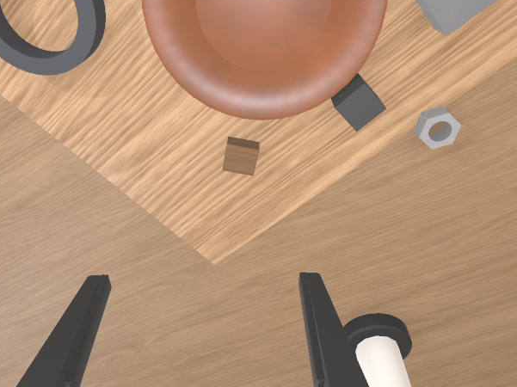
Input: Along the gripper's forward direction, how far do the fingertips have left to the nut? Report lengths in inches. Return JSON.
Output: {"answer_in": 10}
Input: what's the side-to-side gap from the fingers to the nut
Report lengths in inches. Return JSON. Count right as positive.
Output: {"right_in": 8}
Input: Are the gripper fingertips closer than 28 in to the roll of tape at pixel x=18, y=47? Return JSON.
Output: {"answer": true}
